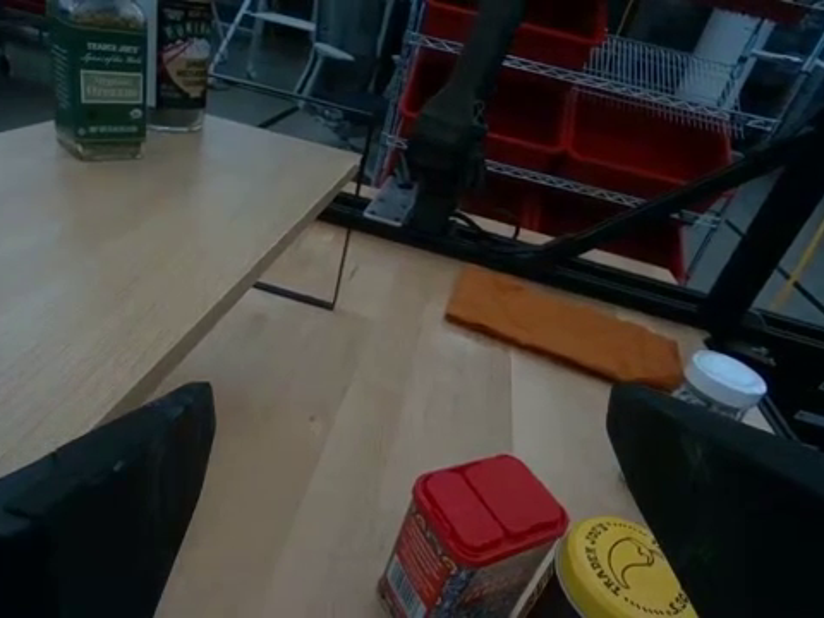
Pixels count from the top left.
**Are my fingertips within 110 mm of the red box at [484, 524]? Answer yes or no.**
No.

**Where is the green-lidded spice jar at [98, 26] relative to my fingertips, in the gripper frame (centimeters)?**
Left 15.8 cm / up 10.1 cm / forward 24.3 cm.

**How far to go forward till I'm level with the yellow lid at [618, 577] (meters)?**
0.055 m.

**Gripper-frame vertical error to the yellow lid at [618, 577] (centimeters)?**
Down 9.9 cm.

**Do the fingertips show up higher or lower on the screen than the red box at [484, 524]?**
Higher.

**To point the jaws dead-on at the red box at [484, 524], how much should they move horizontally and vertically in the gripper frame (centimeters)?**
Right 4.1 cm / down 11.1 cm.

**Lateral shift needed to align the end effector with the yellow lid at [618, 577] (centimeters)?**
Right 8.0 cm.

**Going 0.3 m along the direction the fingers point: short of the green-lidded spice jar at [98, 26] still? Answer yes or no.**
No.

